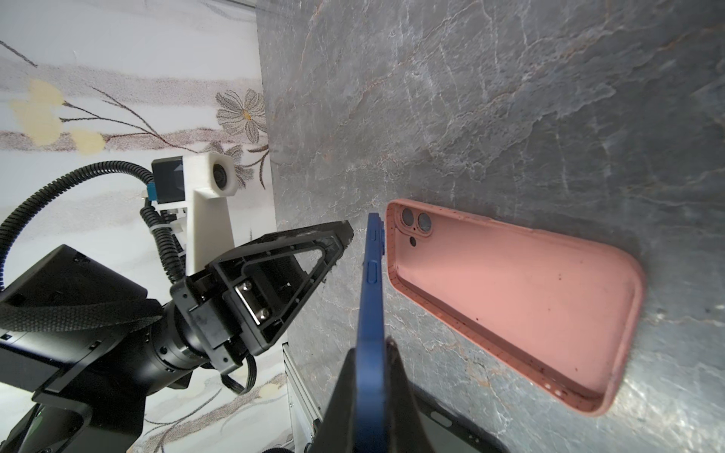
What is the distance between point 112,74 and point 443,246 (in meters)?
0.59

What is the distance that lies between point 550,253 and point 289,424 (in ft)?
2.74

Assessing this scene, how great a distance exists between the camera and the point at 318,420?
0.48 meters

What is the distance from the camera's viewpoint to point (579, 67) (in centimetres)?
10.8

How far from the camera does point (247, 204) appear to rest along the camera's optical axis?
569mm

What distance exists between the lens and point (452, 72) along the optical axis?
0.16 meters

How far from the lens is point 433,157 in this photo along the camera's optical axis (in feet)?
0.58

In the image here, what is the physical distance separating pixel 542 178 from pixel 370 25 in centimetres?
18.2

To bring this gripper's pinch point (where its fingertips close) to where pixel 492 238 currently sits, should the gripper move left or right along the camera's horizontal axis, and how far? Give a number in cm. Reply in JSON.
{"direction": "right", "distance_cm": 7.0}

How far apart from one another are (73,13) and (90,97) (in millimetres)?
111

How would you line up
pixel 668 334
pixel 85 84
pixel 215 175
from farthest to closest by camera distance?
pixel 85 84 → pixel 215 175 → pixel 668 334

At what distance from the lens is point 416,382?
22.6cm

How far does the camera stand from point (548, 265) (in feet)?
0.41

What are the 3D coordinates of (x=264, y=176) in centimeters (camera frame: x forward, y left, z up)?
(58.1, 24.4, 8.6)

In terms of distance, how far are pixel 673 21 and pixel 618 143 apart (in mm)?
38

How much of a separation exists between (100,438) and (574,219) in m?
0.32

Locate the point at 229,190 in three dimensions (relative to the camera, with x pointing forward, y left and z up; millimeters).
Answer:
(212, 118, 21)

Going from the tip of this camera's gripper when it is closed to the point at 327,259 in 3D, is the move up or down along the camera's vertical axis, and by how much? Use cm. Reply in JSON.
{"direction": "up", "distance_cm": 2.2}

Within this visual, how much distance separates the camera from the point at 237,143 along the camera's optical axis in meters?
0.54

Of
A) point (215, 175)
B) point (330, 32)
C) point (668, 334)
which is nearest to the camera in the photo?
point (668, 334)

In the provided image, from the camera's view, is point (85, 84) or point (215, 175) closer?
point (215, 175)

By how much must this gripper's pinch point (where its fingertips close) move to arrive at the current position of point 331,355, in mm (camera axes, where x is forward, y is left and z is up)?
(299, 61, -148)

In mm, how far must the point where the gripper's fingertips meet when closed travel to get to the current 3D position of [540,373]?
102

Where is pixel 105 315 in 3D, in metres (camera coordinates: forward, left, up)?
(0.174, 0.181, -0.062)

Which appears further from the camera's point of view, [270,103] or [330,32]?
[270,103]

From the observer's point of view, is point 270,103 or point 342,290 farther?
point 270,103

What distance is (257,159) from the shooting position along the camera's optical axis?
56.7cm
